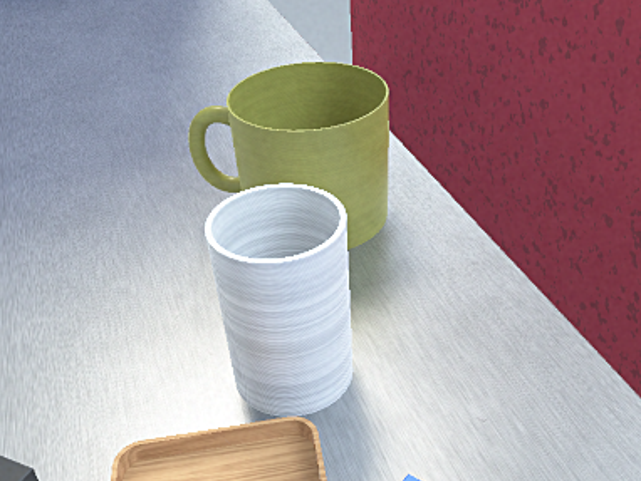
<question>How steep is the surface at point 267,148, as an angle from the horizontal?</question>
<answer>89 deg</answer>
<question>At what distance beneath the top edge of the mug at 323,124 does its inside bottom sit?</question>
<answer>7.6 centimetres</answer>
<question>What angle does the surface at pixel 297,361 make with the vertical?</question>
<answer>1 deg</answer>
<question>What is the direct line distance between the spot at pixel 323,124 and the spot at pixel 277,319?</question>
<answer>20.6 centimetres</answer>
